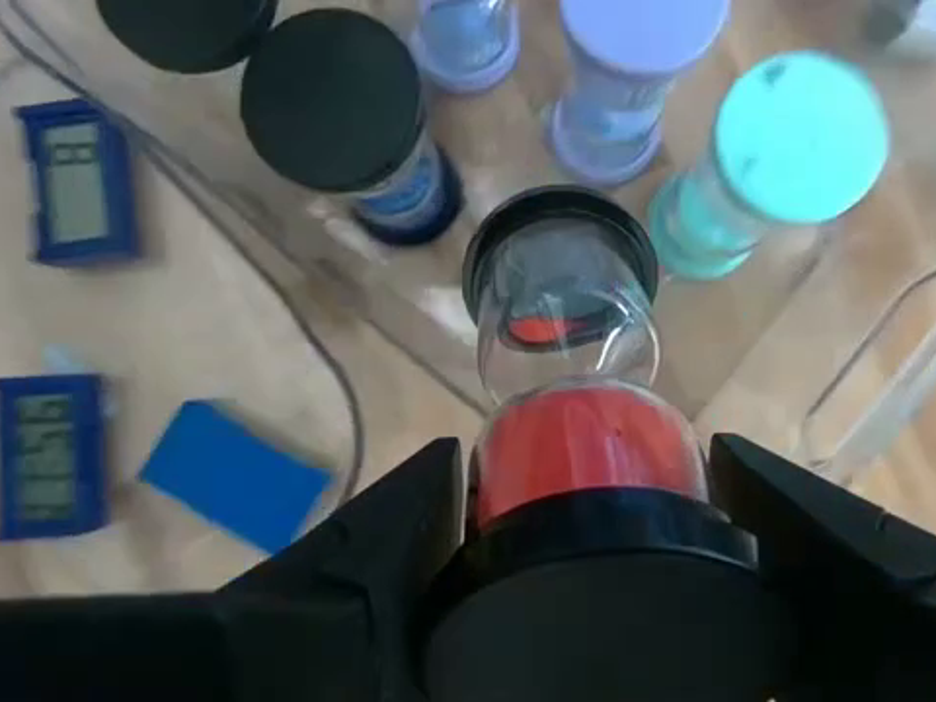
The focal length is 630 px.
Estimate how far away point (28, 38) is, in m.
0.27
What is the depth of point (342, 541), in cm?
6.8
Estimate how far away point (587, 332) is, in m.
0.11
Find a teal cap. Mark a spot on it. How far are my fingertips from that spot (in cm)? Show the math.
Where the fingertips would meet: pixel (597, 460), depth: about 10.9 cm
Teal cap: pixel (800, 123), depth: about 16.0 cm
Forward = object depth - fingertip depth = 16.0 - 10.9 = 5.1 cm
Right of the fingertips: about 5.7 cm
Down from the fingertips: about -7.7 cm
Distance = sqrt(forward^2 + right^2 + down^2) = sqrt(5.1^2 + 5.7^2 + (-7.7)^2) = 10.9 cm
